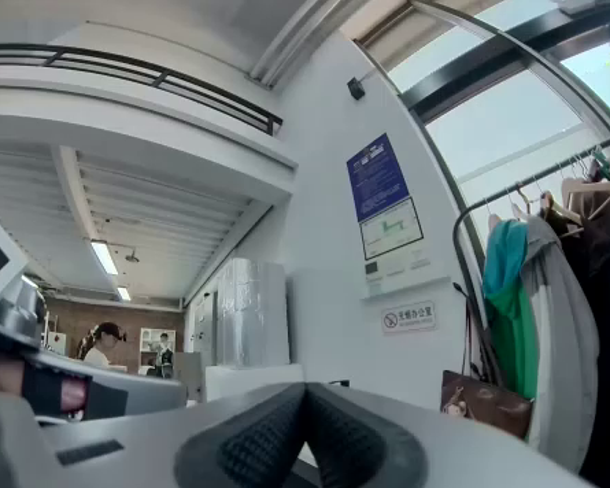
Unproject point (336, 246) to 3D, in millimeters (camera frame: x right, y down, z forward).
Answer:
(185, 10, 1209)

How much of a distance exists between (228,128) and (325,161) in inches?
31.67

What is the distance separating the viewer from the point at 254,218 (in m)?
2.271

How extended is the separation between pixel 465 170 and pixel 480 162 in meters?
0.102

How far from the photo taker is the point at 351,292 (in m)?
1.029

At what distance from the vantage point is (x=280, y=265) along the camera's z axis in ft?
4.722

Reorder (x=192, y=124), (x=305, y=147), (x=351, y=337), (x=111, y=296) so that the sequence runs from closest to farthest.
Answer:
(x=351, y=337)
(x=192, y=124)
(x=305, y=147)
(x=111, y=296)

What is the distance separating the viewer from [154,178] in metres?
1.794

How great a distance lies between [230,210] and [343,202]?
1.618 meters

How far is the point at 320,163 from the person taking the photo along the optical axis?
5.130ft

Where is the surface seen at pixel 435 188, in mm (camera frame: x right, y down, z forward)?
(539, -247, 789)

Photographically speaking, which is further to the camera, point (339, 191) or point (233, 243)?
point (233, 243)

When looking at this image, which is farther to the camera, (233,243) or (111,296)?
(111,296)

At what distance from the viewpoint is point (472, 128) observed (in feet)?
3.419

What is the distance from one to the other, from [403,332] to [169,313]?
647.4cm

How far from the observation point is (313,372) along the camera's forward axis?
3.458 ft

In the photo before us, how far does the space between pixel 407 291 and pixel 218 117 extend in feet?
5.882

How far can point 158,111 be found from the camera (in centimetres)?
123.4

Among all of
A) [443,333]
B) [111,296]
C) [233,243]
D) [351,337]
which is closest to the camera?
[443,333]

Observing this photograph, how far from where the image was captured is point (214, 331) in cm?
135.0

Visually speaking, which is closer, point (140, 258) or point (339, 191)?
point (339, 191)

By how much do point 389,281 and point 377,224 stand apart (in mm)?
292

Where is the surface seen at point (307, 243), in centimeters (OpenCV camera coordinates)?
(1.9, -0.6, 144.7)
